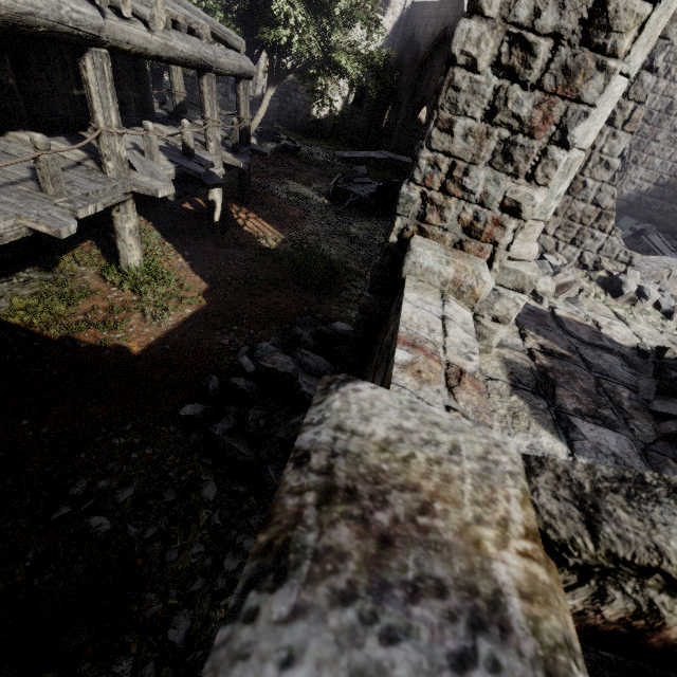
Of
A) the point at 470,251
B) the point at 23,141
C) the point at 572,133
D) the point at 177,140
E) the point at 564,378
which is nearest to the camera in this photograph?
the point at 572,133

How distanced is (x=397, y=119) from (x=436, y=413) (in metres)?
32.6

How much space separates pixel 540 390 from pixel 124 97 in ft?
37.4

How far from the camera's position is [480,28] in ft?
9.18

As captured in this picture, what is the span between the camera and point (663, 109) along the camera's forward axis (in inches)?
551

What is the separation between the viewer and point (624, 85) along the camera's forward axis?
3094 millimetres

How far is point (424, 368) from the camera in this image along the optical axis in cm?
221

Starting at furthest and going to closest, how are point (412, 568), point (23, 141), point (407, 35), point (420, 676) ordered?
1. point (407, 35)
2. point (23, 141)
3. point (412, 568)
4. point (420, 676)

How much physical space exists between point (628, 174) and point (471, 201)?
1782 centimetres

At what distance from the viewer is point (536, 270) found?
386 centimetres

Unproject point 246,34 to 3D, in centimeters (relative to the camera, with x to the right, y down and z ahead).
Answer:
(-413, -1372, 1527)

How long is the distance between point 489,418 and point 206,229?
10011 millimetres

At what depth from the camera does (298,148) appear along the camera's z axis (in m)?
21.7

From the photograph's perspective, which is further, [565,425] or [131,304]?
[131,304]

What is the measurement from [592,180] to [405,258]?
283 inches

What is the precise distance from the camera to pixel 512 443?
0.66 meters

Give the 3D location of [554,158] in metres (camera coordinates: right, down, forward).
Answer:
(2.00, -1.67, 3.13)

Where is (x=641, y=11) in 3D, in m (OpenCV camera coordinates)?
(2.28, -2.47, 2.55)

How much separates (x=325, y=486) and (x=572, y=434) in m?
4.19

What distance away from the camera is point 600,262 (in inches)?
334

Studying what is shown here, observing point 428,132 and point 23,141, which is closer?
point 428,132

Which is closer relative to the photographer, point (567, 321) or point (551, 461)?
point (551, 461)

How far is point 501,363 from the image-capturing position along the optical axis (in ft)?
14.7
